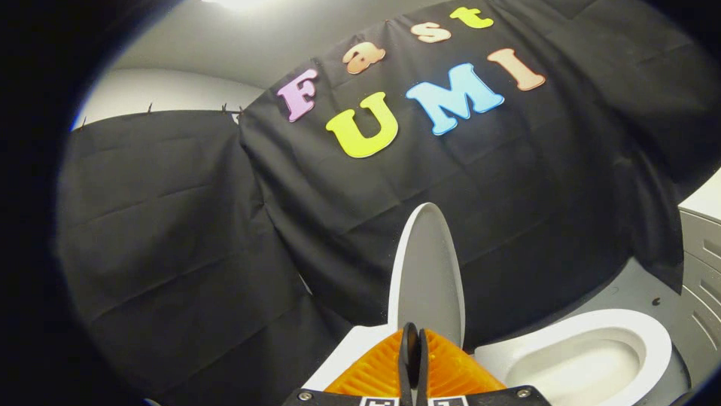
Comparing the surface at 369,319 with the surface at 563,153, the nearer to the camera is the surface at 563,153.
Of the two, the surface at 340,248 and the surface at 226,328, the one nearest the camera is the surface at 226,328.
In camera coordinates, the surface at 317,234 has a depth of 1.11 metres.
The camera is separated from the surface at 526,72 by 0.79 metres.
